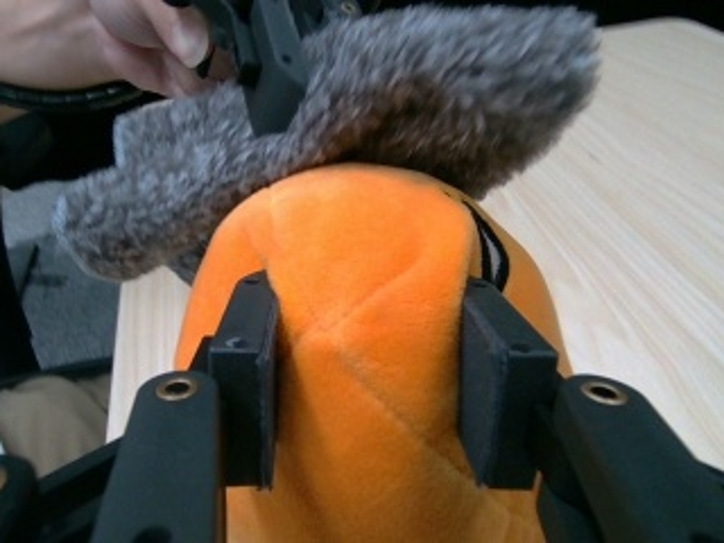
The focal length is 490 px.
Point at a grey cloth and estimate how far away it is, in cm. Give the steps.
Pixel: (451, 89)
Edge pixels: (57, 209), (597, 56)
Apparent span = √((597 - 57)² + (209 - 56)²) = 561 px
Real span ≈ 13.8 cm
Distance = focal length × real span / apparent span = 490 × 13.8 / 561 = 12.1 cm
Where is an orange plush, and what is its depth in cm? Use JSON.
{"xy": [356, 231], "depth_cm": 9.2}
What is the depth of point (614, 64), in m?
0.478
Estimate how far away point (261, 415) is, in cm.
7.1
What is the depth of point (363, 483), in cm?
7.9
